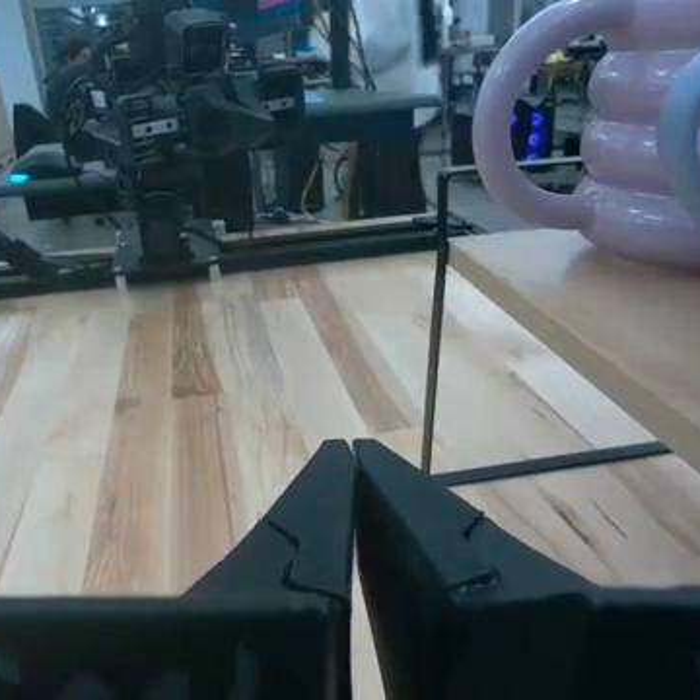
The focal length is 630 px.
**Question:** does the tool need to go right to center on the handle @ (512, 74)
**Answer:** yep

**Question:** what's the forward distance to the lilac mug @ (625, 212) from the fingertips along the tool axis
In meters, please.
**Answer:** ~0.150m

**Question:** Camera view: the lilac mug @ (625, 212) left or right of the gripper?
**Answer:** right

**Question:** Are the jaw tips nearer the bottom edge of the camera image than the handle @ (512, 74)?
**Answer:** yep

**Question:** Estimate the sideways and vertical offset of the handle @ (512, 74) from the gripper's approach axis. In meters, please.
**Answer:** right: 0.070m and up: 0.070m

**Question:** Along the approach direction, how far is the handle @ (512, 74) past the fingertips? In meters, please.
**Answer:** ~0.154m

